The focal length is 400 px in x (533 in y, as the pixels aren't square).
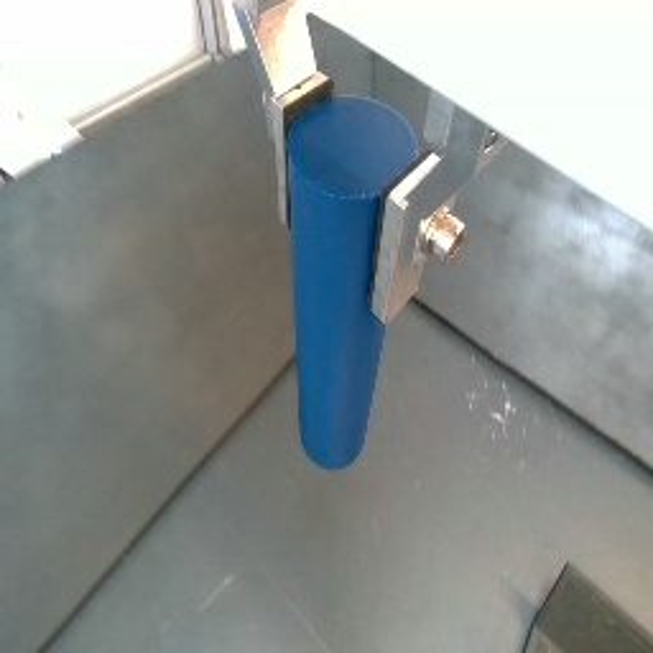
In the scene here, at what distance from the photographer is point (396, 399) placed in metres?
0.373

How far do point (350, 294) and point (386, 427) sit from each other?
23.5 centimetres

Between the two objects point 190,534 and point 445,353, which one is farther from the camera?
point 445,353

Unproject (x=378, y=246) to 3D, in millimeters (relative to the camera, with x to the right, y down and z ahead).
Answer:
(19, -20, 127)

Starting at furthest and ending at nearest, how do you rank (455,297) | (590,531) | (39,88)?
1. (39,88)
2. (455,297)
3. (590,531)

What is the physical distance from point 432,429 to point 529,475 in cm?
8.3

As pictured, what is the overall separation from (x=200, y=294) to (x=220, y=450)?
0.102m

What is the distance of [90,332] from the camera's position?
28.9 cm

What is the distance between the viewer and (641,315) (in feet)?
1.092

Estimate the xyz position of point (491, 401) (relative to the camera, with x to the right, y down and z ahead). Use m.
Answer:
(0.161, 0.051, 0.371)

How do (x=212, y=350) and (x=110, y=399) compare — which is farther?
(x=212, y=350)

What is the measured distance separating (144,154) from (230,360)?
0.472 ft

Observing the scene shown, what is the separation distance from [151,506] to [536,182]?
0.400 metres

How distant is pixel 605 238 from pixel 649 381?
0.097 m

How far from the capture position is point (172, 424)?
32.1 centimetres

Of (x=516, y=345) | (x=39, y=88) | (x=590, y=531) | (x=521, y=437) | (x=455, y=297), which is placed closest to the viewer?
(x=590, y=531)

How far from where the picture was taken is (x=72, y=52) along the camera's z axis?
645mm

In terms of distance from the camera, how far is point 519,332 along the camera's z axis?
376mm

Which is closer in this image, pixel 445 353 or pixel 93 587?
pixel 93 587

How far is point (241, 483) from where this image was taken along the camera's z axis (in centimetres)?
33.2

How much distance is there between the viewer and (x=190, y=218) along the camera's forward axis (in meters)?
0.334

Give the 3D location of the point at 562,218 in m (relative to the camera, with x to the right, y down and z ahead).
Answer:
(0.224, -0.077, 0.363)

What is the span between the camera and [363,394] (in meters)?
0.189
